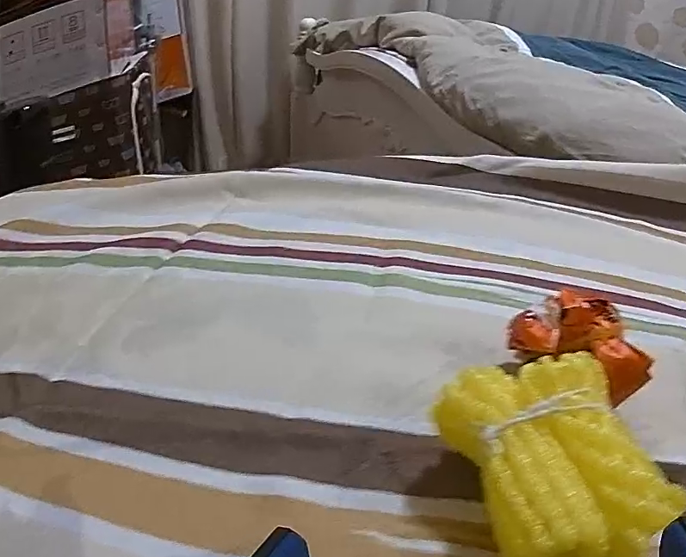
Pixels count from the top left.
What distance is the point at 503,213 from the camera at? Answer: 34.7 cm.
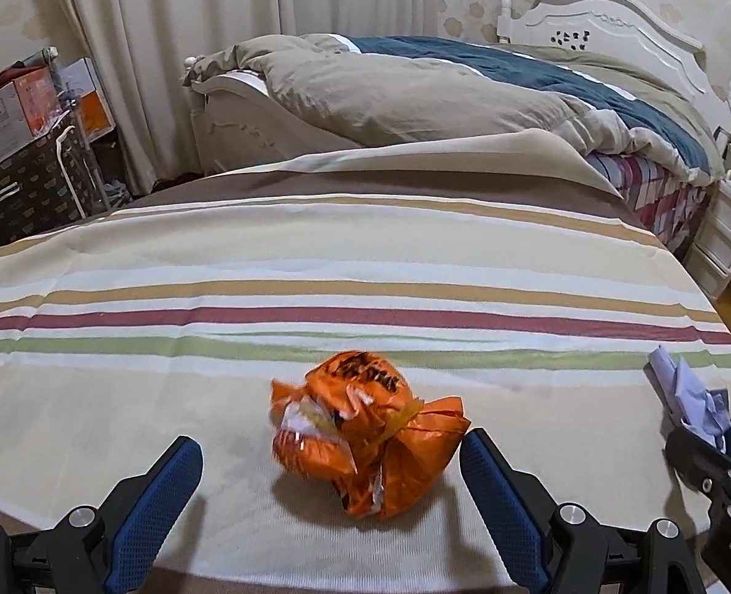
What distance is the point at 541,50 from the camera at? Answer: 161.7 cm.
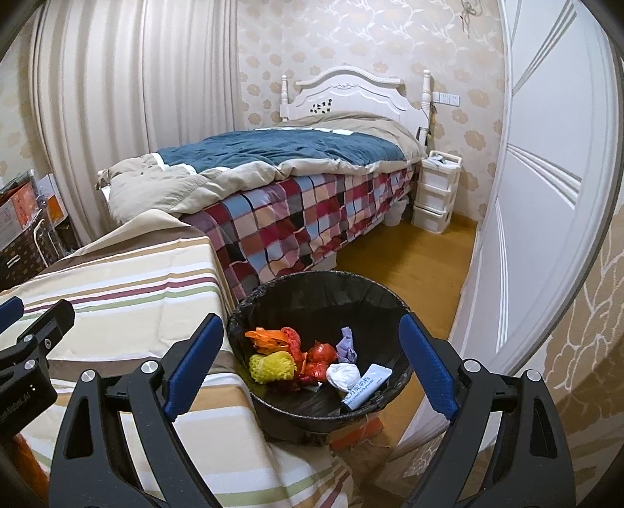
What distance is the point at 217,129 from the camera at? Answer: 208.9 cm.
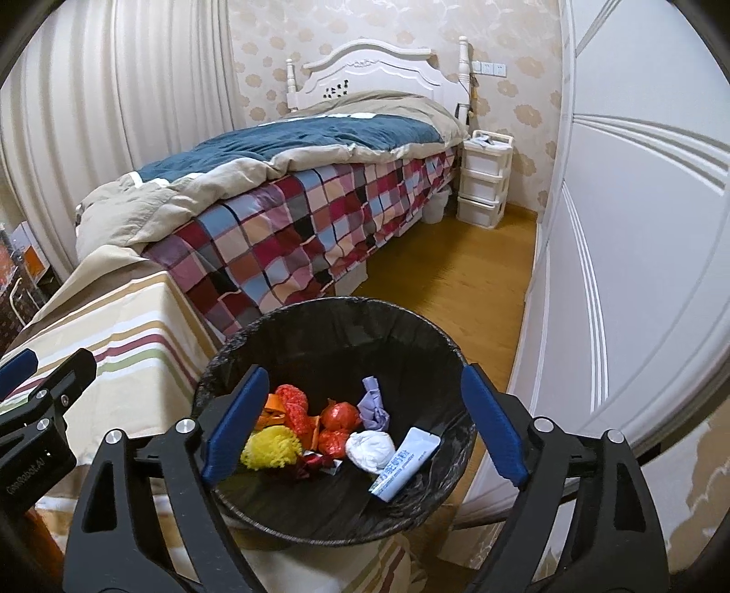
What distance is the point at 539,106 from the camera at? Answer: 122.6 cm.
